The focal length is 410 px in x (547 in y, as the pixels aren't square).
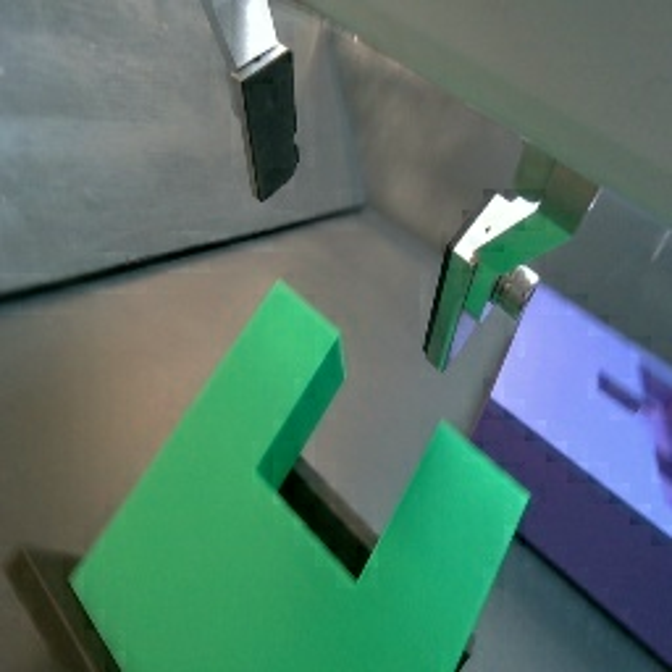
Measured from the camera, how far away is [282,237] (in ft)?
1.393

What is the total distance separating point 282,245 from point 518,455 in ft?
0.868

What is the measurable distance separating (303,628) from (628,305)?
492 mm

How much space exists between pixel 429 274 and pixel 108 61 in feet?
1.186

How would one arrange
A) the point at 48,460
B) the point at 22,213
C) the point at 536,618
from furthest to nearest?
the point at 22,213, the point at 536,618, the point at 48,460

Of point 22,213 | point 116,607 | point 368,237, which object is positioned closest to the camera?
point 116,607

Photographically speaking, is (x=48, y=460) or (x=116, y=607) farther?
(x=48, y=460)

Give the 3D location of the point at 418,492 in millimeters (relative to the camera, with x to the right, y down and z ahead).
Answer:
(28, 36, 126)

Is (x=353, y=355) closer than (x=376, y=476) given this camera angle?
No

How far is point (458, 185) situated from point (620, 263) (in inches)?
7.61

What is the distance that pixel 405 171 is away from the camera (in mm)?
546

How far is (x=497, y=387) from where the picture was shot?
24.5 cm

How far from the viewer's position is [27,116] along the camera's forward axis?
0.254 meters

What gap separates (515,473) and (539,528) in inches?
1.09

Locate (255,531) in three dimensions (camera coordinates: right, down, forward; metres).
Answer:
(-0.022, 0.044, 0.122)

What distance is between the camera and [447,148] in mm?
519

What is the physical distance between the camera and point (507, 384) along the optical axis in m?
0.252

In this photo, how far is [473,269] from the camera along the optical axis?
4.21 inches

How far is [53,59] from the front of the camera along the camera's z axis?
0.273 m

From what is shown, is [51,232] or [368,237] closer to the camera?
[51,232]

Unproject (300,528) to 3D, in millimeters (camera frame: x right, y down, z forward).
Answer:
(-8, 43, 121)

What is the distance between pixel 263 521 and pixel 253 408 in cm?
2.8

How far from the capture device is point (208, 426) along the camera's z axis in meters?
0.135
